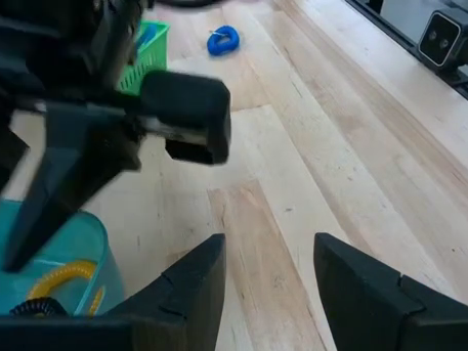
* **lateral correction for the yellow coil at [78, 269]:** left
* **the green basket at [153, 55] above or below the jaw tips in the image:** above
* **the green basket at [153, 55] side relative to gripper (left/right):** left
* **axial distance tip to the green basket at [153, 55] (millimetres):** 264
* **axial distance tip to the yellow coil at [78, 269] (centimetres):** 9.2
